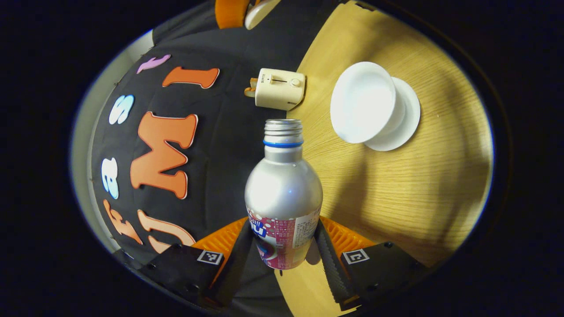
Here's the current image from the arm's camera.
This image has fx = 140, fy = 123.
The depth of the point at (374, 142) is 10 cm.
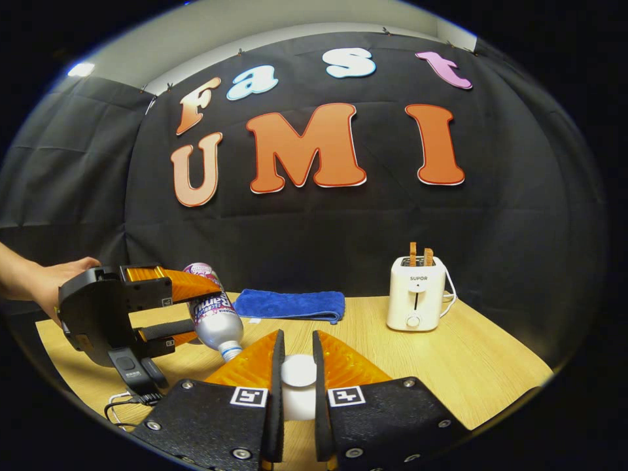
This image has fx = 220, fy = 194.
The depth of the point at (167, 289) is 17 cm.
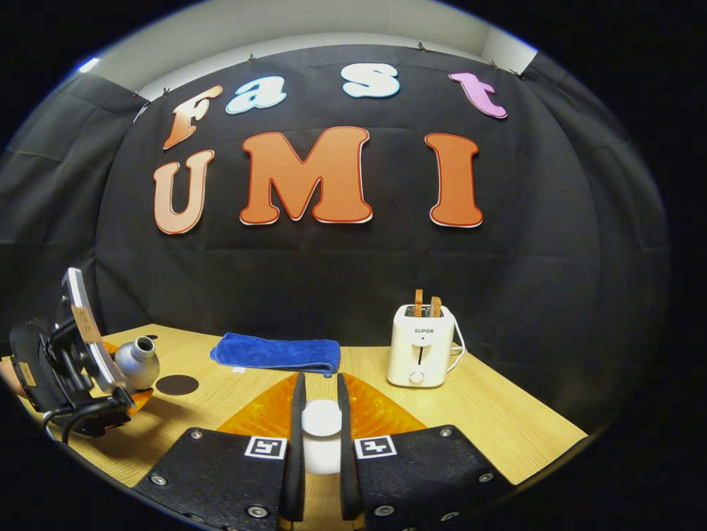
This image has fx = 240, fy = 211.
The depth of the point at (441, 183) is 54 cm.
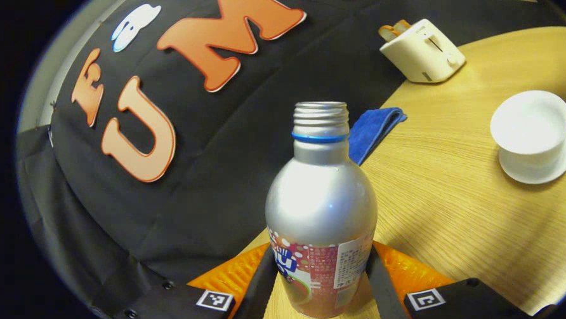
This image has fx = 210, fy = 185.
The depth of the point at (202, 79) is 43 cm.
